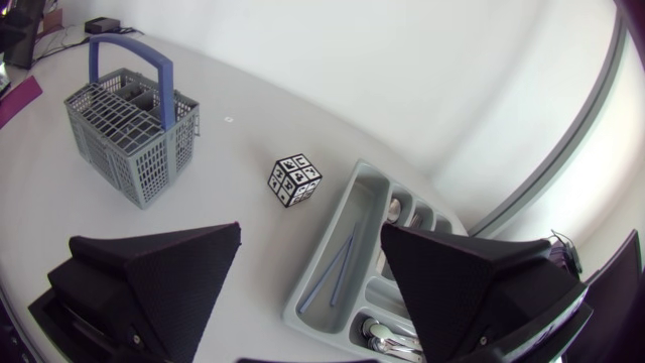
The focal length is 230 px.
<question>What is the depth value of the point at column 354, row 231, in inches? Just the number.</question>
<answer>16.4</answer>
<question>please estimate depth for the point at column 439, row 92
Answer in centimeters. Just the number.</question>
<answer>58.9</answer>
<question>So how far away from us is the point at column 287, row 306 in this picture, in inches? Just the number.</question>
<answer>9.6</answer>
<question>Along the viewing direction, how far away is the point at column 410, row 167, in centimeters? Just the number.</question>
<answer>69.3</answer>
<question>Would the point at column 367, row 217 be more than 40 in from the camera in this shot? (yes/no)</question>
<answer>No.</answer>
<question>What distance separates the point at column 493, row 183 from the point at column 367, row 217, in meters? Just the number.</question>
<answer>0.643</answer>
